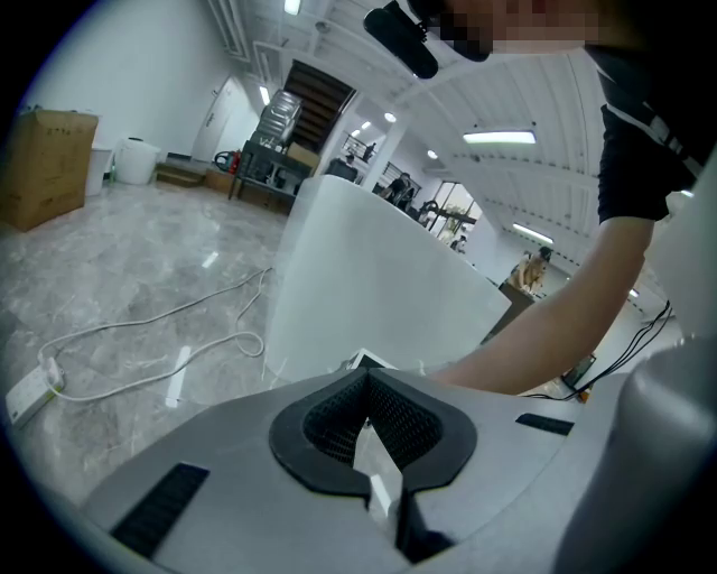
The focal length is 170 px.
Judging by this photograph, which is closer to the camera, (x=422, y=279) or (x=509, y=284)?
(x=422, y=279)

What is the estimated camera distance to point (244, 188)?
223.4 cm

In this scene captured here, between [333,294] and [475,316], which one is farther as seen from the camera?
[475,316]

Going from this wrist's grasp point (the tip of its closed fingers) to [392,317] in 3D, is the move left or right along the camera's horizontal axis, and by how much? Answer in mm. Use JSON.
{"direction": "right", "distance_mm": 73}

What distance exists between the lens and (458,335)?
2.631 ft

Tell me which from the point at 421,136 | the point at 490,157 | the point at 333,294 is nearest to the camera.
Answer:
the point at 333,294

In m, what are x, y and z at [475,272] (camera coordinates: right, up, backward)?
(0.397, 0.042, -0.542)

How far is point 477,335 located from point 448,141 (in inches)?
157.98

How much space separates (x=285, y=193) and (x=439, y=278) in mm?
2668

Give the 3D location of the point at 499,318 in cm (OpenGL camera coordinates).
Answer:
(100.8, -25.7, -106.2)

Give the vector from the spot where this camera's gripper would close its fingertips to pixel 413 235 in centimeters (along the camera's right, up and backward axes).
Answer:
(10.0, 15.9, -24.4)

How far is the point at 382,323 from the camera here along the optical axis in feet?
1.545

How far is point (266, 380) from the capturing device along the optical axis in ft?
1.420

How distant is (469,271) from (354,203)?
460 millimetres

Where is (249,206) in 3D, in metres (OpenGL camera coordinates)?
(-1.681, 1.141, -2.082)

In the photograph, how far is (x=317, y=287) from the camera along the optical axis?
0.353m

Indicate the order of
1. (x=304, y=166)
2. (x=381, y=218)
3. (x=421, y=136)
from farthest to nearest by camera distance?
1. (x=421, y=136)
2. (x=304, y=166)
3. (x=381, y=218)

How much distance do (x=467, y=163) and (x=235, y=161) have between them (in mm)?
4891

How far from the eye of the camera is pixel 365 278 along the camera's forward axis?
14.47 inches

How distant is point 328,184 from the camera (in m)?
0.287

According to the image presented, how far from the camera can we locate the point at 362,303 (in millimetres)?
401

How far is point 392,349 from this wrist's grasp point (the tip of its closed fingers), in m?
0.501

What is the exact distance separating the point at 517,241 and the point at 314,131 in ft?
22.830

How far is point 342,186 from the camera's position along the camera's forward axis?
10.80 inches

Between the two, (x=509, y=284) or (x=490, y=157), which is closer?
(x=509, y=284)

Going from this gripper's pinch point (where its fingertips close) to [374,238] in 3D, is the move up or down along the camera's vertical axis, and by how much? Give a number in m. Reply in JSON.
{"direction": "up", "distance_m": 0.144}

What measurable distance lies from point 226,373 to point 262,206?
2.961 meters
